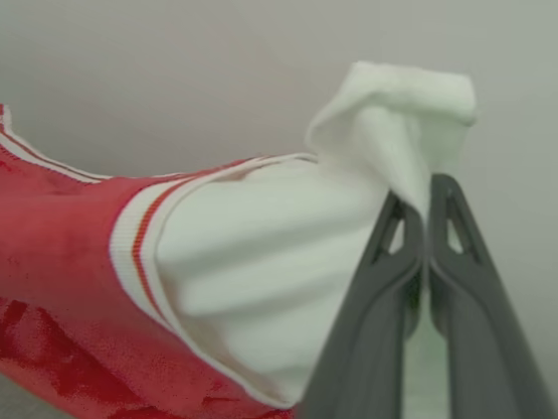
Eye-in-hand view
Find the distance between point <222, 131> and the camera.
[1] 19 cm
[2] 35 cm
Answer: 2
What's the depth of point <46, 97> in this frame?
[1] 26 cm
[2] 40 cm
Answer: 2
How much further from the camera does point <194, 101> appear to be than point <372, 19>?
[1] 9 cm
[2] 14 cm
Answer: 1
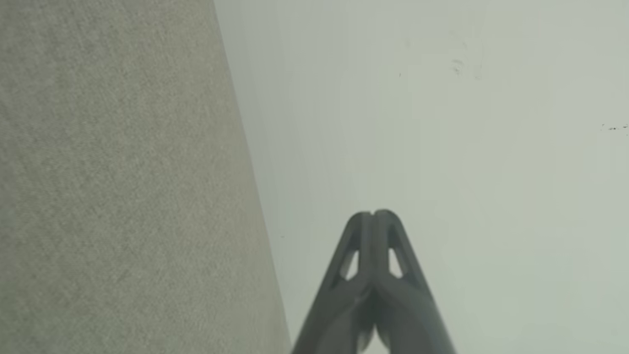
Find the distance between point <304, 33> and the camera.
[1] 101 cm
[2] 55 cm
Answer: 2
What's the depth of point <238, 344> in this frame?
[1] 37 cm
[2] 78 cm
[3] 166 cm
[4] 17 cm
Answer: 1
